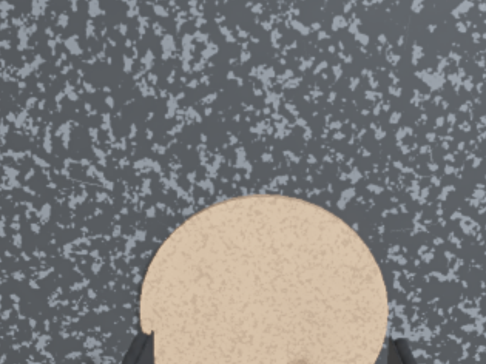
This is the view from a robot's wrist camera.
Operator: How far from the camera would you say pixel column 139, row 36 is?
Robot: approx. 181 mm
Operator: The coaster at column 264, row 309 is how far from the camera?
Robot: approx. 196 mm
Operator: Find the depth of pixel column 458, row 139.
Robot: approx. 181 mm
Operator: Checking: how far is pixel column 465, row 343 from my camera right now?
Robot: approx. 199 mm
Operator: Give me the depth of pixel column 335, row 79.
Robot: approx. 180 mm
